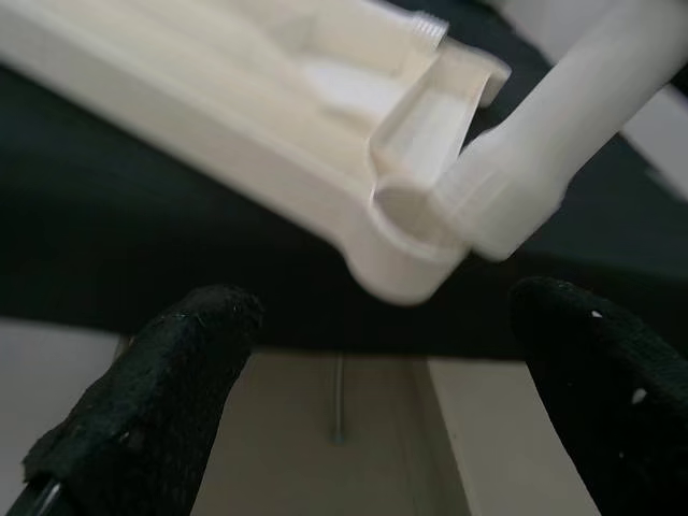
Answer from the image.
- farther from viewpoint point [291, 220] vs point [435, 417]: point [435, 417]
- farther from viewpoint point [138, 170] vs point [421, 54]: point [421, 54]
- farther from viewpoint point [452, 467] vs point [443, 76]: point [452, 467]
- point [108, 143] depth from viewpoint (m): 0.24
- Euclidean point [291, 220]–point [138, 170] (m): 0.09
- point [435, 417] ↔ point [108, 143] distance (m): 0.82
